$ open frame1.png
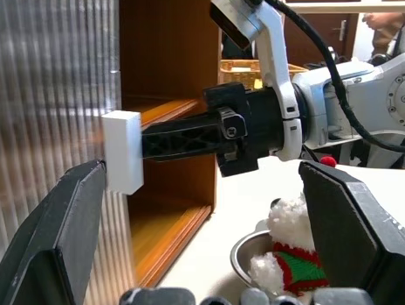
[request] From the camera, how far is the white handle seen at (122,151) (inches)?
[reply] roughly 8.3 in
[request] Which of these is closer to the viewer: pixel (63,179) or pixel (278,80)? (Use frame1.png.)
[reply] pixel (63,179)
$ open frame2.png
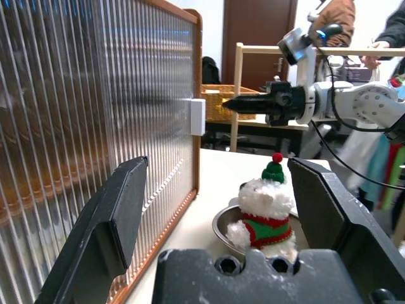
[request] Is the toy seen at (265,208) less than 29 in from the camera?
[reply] yes
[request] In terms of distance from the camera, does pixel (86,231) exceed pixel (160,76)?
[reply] no
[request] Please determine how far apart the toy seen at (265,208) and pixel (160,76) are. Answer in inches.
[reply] roughly 8.2 in
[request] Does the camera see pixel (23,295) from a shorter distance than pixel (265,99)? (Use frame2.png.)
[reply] yes
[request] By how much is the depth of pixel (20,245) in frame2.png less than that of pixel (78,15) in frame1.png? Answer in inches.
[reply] 1.0 in
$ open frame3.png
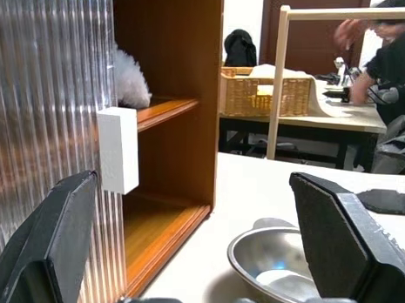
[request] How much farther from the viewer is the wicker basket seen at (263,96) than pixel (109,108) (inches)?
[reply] roughly 36.1 in
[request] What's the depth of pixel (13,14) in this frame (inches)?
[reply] roughly 6.0 in
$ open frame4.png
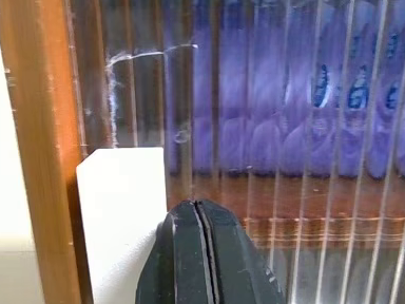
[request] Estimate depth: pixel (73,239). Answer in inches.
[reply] roughly 4.1 in
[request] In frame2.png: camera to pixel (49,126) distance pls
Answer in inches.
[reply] roughly 6.5 in
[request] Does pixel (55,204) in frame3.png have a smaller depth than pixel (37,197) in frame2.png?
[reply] yes
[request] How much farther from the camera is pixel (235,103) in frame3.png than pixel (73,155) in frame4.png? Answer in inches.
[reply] 41.8 in
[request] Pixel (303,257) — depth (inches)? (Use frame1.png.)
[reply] roughly 10.9 in
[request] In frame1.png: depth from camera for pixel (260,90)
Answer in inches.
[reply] roughly 9.6 in
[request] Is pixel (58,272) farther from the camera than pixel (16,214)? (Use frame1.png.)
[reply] no
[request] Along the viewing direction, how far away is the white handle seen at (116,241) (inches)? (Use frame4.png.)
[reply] roughly 3.7 in
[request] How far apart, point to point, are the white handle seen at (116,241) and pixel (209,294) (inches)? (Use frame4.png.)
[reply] roughly 1.3 in
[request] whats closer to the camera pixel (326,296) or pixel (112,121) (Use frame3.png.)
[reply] pixel (326,296)
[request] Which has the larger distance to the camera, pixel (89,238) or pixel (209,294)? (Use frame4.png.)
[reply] pixel (89,238)
